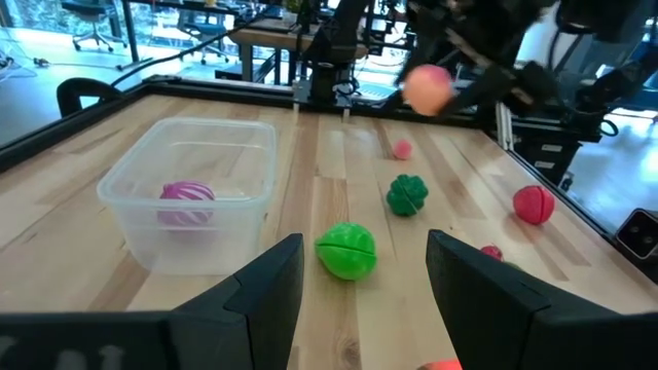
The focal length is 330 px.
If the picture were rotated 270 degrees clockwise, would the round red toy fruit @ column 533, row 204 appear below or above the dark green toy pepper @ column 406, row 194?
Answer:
above
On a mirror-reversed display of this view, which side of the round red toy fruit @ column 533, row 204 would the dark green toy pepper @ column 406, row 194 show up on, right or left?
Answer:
right
